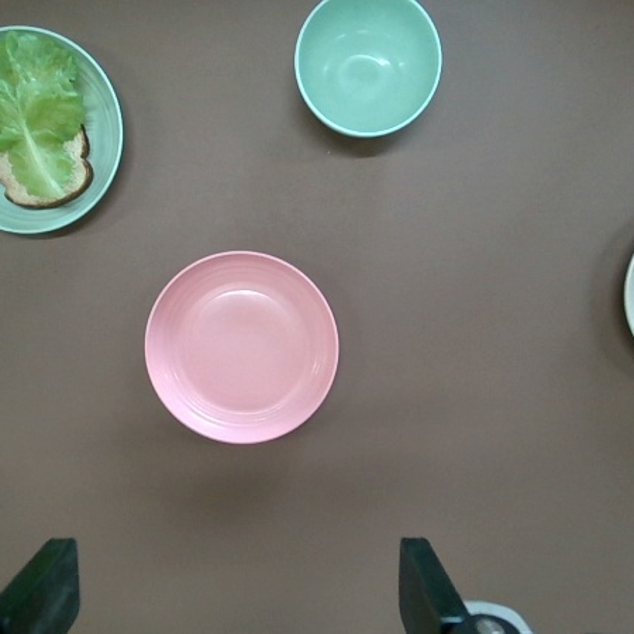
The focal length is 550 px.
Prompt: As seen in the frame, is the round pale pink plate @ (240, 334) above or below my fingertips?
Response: above

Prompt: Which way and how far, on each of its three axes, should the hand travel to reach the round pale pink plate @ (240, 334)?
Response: 2.7 cm to the left, 3.6 cm up, 41.6 cm forward

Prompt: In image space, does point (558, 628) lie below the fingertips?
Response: yes

